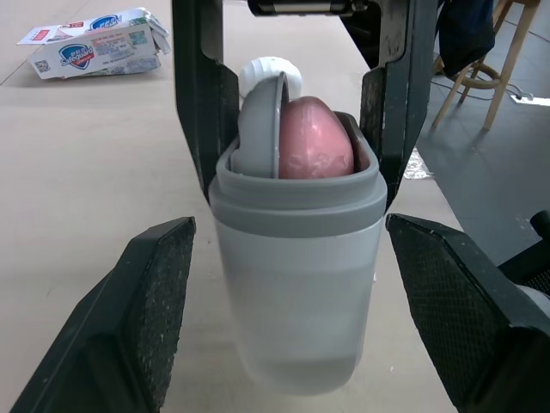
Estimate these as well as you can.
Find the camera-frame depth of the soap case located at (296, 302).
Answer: Its depth is about 7.8 cm.
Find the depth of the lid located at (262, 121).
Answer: Looks like 7.9 cm.
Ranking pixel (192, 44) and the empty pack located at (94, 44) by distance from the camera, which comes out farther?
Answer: Farther: the empty pack located at (94, 44)
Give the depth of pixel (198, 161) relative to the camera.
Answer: Around 9.4 cm.
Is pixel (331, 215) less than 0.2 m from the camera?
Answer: Yes
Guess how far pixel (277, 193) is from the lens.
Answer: Around 6.9 cm.
